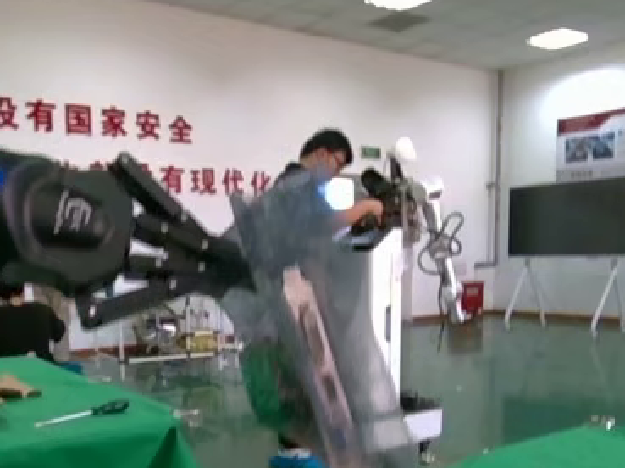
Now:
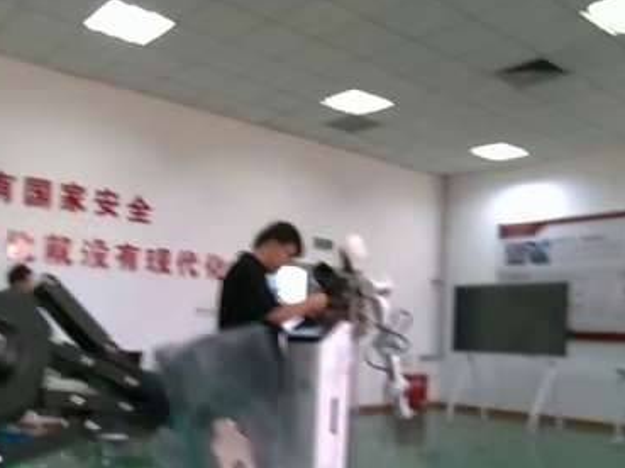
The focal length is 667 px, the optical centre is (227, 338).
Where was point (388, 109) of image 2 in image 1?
[435, 1]
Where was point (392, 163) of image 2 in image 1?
[441, 61]
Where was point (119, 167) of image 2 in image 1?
[157, 86]
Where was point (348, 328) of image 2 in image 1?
[399, 234]
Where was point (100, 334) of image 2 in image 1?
[174, 206]
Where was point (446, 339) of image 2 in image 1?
[501, 245]
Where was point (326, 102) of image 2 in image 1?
[369, 0]
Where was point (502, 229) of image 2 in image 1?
[561, 124]
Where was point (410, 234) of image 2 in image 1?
[462, 137]
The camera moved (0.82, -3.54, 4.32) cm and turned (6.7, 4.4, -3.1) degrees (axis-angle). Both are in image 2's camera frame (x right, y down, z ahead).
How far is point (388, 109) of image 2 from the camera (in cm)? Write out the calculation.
Same point in image 1: (435, 1)
Lens distortion: small
With the camera's turn undone = (435, 1) rotated by (-6.7, -4.4, 3.1) degrees = (386, 109)
Parallax in x = 386 - 388 = -2 px, too small to triangulate
Estimated depth ~ 702.3 cm
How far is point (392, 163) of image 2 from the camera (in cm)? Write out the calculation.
Same point in image 1: (441, 61)
Lens distortion: small
With the camera's turn undone = (441, 61) rotated by (-6.7, -4.4, 3.1) degrees = (390, 163)
Parallax in x = 390 - 392 = -2 px, too small to triangulate
Estimated depth ~ 885.7 cm
